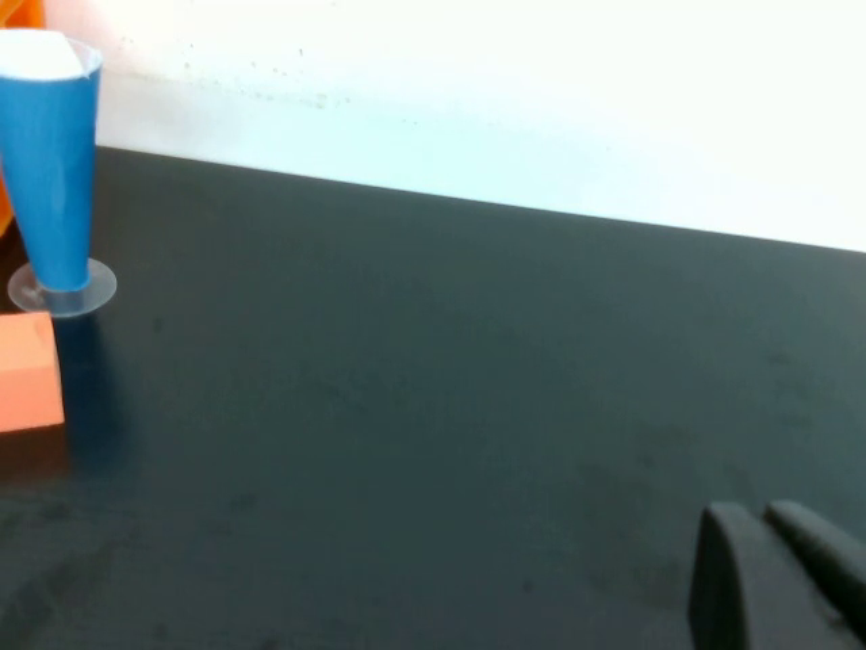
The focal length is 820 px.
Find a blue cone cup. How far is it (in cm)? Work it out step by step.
Location: (49, 71)
Edge pixels: (46, 31), (63, 314)
Span in the image = sqrt((63 - 46)**2 + (314 - 31)**2) = 284 px
Physical span ~ 14.1 cm
Depth = focal length * physical span / span in the image = 820 * 14.1 / 284 = 40.7 cm
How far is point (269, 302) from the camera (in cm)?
47.2
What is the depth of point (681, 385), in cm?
48.5
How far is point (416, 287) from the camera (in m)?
0.508
